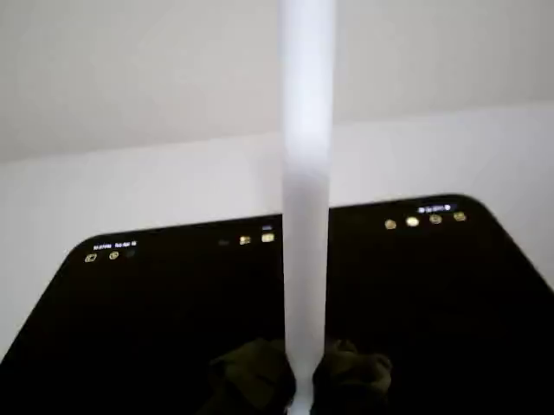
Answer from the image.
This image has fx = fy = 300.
Give me the range from the camera to pixel (447, 45). Round it. Answer: 25 cm
Tell me the distance from the camera to pixel (441, 86). Round it. Answer: 26 cm
Compute the depth of pixel (441, 44) in camera coordinates. Round it. Answer: 25 cm
I want to know how far pixel (441, 86) is from pixel (441, 44). Round it. Answer: 3 cm
